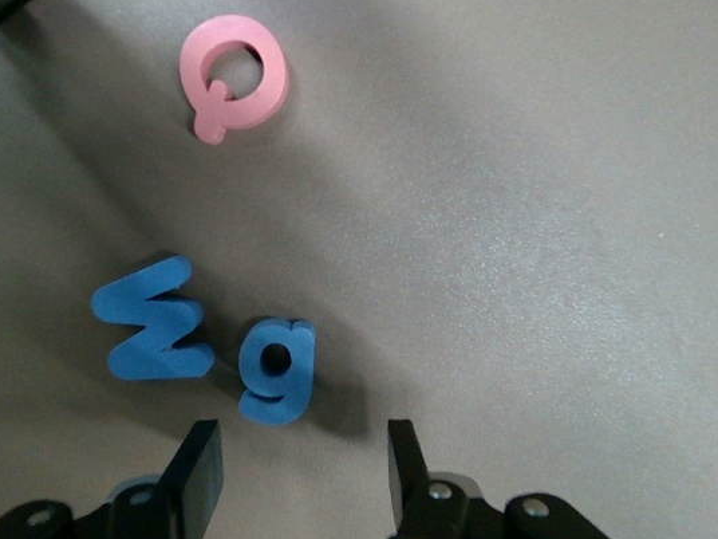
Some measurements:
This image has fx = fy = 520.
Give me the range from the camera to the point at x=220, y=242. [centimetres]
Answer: 16.6cm
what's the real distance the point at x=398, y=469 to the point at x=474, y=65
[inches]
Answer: 4.8in
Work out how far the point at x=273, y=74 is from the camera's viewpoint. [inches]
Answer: 6.0in
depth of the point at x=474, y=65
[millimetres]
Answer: 164mm
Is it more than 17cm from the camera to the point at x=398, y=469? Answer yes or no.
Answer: No
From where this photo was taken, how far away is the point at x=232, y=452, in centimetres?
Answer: 17.5cm
